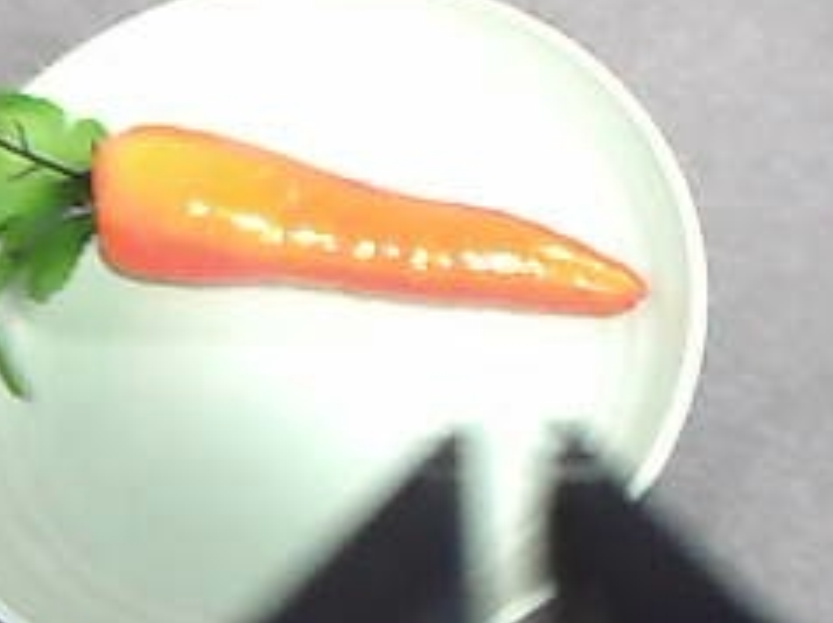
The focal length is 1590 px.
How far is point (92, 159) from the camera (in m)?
0.413
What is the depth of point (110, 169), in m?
0.402
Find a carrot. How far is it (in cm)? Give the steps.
Position in the image: (197, 204)
Edge pixels: (92, 197), (563, 236)
Size in the image = √((563 - 92)² + (236 - 197)²) = 473 px
Actual size ≈ 11.9 cm
Distance from the camera = focal length × actual size / size in the image = 1590 × 11.9 / 473 = 40.0 cm
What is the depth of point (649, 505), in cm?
37.9
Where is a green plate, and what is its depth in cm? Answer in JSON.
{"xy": [197, 446], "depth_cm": 39.5}
